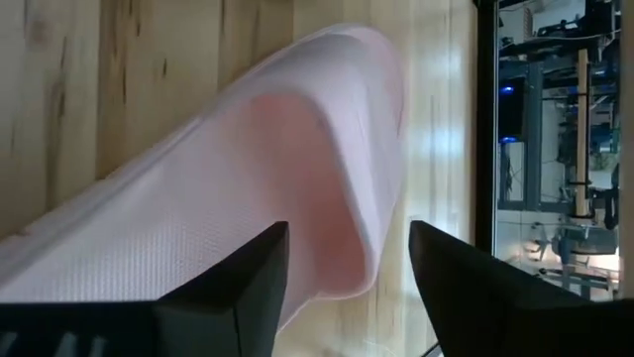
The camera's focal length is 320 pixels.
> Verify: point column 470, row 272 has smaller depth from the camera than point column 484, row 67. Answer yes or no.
yes
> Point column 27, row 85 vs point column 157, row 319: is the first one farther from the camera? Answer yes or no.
yes
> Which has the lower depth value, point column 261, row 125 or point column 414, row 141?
point column 261, row 125
